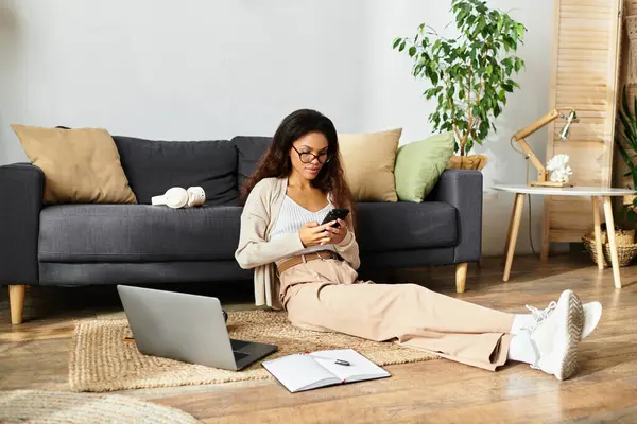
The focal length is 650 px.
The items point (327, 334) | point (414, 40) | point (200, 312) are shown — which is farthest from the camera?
point (414, 40)

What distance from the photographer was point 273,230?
242 centimetres

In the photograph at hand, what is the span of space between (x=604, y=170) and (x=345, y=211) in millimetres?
2717

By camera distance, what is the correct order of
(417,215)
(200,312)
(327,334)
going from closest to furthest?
1. (200,312)
2. (327,334)
3. (417,215)

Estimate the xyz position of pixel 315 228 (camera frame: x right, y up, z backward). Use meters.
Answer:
(-0.01, -0.06, -2.21)

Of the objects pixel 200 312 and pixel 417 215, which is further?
pixel 417 215

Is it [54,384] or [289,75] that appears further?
[289,75]

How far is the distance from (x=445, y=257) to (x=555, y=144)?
1.60 meters

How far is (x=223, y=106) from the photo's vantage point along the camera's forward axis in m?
3.83

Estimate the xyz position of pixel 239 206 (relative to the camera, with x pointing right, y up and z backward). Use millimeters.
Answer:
(-346, 26, -2822)

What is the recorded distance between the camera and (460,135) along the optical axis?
4.04 m

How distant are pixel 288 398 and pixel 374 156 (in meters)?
1.76

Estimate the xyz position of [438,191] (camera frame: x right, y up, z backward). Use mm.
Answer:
(612, 105, -3281)

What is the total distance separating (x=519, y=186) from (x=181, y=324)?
2.48 metres

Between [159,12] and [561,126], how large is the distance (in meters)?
2.61

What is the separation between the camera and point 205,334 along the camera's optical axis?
6.23ft

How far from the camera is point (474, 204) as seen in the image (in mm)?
3168

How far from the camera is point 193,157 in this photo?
129 inches

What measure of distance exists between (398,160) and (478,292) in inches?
30.8

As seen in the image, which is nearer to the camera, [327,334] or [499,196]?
[327,334]

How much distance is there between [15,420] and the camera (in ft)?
5.23

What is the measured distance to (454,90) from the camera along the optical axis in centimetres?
392

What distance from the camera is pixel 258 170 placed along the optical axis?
252cm
